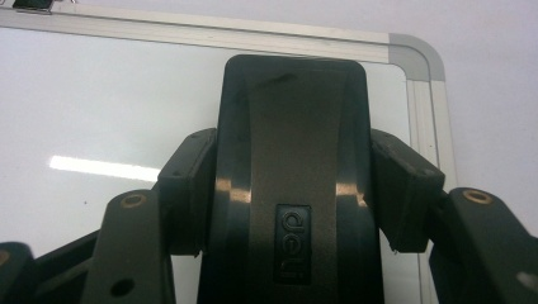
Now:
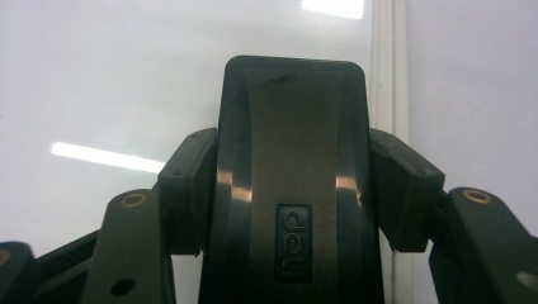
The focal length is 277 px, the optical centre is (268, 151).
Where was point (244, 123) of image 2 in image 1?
moved
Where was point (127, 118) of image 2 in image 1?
hidden
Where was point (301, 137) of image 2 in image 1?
moved
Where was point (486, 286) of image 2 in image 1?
on the gripper
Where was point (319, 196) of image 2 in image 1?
moved
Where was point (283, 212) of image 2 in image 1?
moved
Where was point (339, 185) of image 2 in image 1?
moved
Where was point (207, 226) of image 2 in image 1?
on the gripper
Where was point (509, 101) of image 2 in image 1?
out of view
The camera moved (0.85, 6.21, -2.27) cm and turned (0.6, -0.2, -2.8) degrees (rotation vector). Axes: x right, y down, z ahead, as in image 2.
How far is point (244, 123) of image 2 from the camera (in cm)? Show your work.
Same point in image 1: it moved, so can't triangulate
Depth by eye ≈ 8.6 cm
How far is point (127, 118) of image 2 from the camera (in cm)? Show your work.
Same point in image 1: hidden, so can't triangulate
Depth by eye ≈ 12.4 cm
